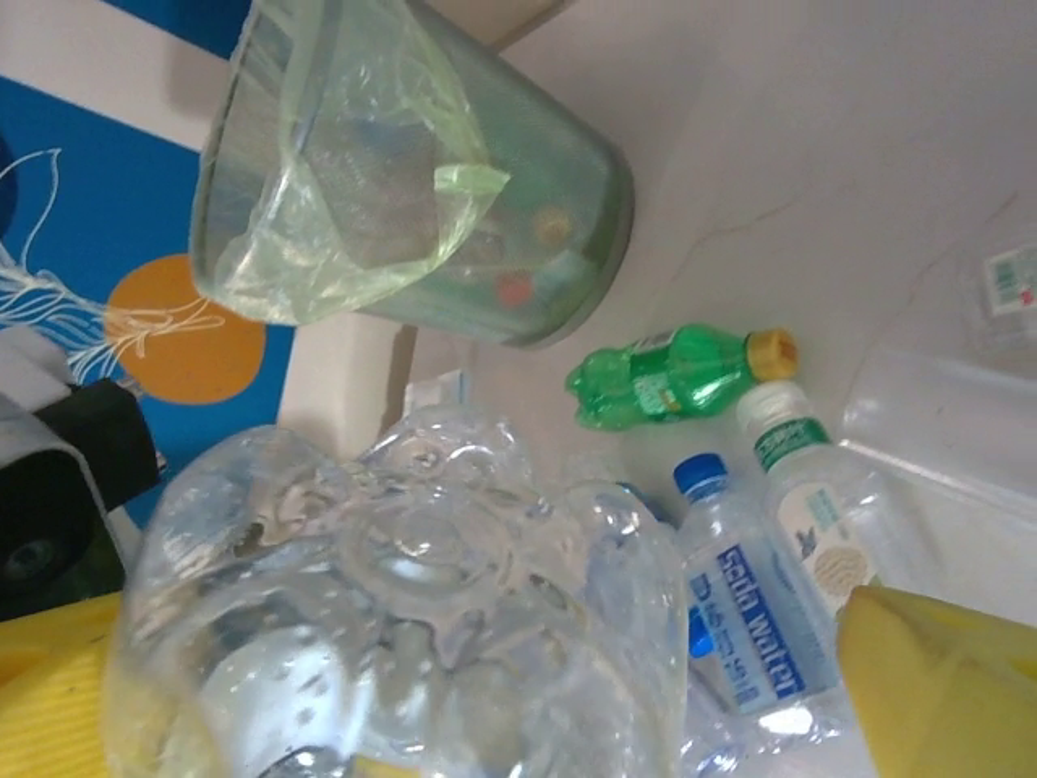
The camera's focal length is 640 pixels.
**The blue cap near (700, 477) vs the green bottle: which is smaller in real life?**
the blue cap

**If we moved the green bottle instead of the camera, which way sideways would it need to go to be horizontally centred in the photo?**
left

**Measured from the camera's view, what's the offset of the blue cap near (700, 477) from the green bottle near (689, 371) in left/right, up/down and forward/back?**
0.6 cm right, 6.4 cm down, 0.3 cm back

